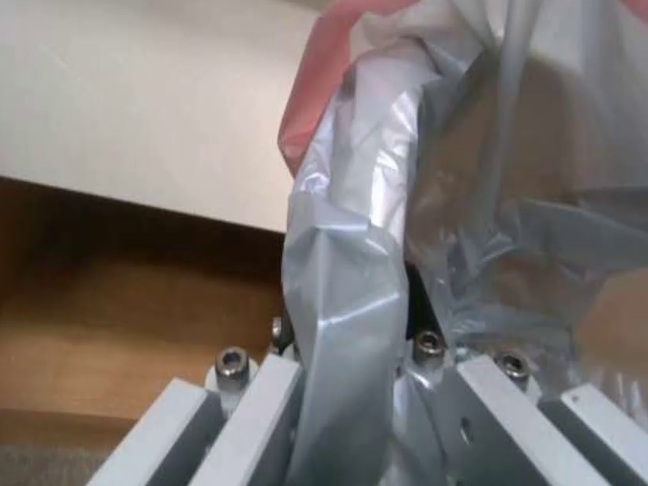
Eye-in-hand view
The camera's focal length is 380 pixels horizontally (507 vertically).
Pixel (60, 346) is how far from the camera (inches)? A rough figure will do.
The camera is 18 in from pixel (60, 346).

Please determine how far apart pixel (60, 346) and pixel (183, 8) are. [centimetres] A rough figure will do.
Approximately 39 cm.

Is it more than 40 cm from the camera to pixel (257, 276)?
Yes

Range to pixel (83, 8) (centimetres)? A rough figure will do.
Its depth is about 21 cm.

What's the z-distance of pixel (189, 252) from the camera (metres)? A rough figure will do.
Estimated at 0.62 m.

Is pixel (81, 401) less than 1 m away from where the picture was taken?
Yes

